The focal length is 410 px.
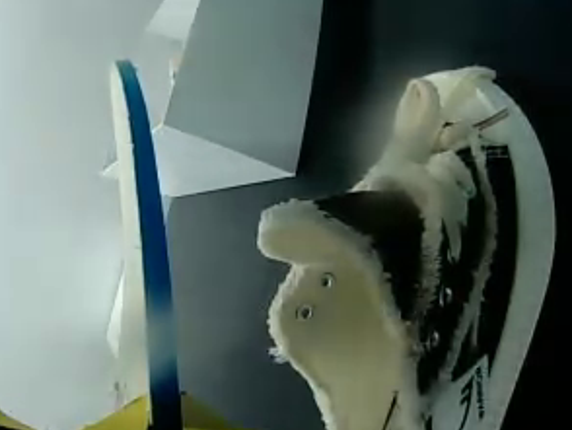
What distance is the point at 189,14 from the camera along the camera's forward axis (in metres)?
0.594

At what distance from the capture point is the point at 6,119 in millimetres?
1223

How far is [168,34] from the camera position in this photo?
0.676 m

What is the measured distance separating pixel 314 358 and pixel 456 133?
12.6 cm

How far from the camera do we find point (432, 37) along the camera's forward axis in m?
0.290

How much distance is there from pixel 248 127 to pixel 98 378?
1.470 metres

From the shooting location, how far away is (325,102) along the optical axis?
398 mm

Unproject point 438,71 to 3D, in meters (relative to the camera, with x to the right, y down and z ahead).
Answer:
(0.120, -0.106, 0.280)

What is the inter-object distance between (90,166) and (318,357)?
4.782 feet

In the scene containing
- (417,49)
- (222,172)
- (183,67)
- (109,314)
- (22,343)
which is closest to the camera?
(417,49)

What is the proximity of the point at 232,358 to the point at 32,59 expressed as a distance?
1.453 metres

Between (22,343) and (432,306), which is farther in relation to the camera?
(22,343)

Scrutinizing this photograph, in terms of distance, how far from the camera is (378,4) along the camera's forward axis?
14.06 inches

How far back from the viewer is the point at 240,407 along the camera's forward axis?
1.188ft

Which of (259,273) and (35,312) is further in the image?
(35,312)

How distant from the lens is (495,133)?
0.583ft

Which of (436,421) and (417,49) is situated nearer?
(436,421)

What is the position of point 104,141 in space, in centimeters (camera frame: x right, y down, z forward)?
(-68.2, -29.7, 144.3)

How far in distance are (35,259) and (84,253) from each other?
191mm

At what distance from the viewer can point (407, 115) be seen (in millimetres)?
187

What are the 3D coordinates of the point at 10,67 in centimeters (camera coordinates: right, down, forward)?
(-99.0, -60.1, 122.2)

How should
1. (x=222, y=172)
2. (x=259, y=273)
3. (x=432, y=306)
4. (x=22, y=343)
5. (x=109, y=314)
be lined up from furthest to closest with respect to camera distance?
(x=109, y=314) → (x=22, y=343) → (x=222, y=172) → (x=259, y=273) → (x=432, y=306)

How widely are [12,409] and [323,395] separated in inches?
64.23
